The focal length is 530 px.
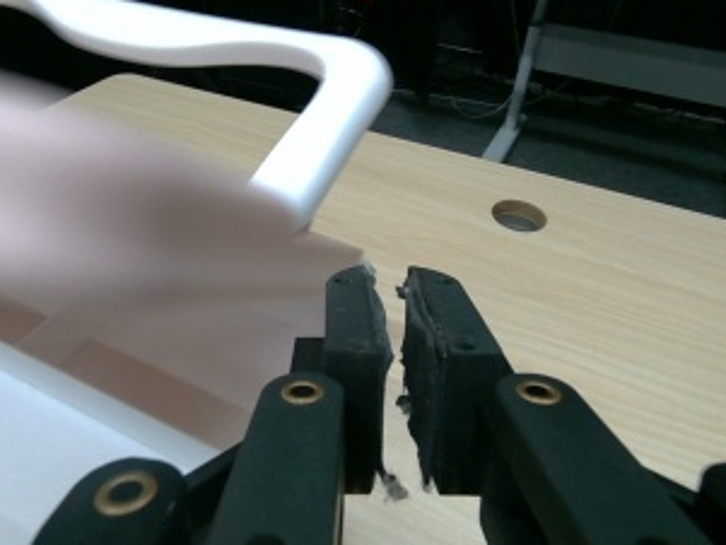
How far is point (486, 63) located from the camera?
85.49 inches

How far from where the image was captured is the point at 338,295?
9.6cm

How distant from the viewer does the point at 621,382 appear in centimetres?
35.1

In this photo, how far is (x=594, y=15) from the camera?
1.67m

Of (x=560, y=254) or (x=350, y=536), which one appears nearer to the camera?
(x=350, y=536)

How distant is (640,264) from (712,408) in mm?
139

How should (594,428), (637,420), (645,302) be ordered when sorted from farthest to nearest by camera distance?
(645,302), (637,420), (594,428)

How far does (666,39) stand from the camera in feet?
5.48

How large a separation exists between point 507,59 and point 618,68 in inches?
22.32

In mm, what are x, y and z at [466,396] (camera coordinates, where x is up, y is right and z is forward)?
(-18, 15, 77)

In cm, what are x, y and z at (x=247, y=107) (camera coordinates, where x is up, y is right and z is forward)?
(19.7, -13.9, 62.0)

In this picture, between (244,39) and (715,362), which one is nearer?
(244,39)

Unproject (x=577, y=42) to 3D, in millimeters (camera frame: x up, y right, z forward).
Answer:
(713, 662, 1645)

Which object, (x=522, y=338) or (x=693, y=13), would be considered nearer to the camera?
(x=522, y=338)

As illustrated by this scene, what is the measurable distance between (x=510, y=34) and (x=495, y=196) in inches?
71.38

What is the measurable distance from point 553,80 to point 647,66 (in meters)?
0.49

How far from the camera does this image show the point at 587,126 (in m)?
1.99

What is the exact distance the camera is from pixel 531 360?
0.36 meters

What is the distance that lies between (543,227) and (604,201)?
83 millimetres

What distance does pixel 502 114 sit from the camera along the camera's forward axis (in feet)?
6.65

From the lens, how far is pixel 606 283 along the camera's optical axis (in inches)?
16.68

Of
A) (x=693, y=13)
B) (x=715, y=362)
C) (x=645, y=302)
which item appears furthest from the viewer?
(x=693, y=13)

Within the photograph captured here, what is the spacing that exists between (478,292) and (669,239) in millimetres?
197
